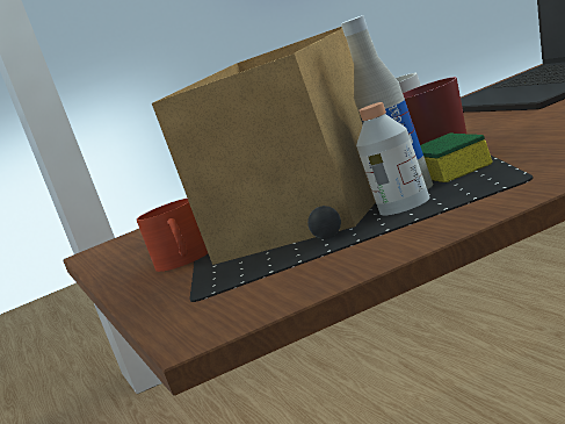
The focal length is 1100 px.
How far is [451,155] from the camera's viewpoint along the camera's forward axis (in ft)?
4.57

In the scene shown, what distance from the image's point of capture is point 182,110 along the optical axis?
4.479 feet

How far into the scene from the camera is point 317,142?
4.335 ft

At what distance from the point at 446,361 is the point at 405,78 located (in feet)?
4.50

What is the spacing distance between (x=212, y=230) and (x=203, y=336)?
1.018 ft

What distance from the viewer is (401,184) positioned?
4.319 feet

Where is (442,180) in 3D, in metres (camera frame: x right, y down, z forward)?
(0.202, -0.040, 1.400)

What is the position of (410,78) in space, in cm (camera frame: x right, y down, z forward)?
(18.9, -19.7, 163.9)

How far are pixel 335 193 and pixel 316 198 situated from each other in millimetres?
26

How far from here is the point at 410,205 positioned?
1321 millimetres

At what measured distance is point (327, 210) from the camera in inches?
51.52

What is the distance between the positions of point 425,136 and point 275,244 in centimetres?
29.1

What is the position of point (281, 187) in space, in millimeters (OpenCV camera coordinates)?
(-1, -30, 1353)

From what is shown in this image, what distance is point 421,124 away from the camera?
151.9 centimetres

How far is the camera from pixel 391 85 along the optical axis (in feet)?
4.50

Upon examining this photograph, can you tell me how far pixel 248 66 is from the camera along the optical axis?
1.64 metres
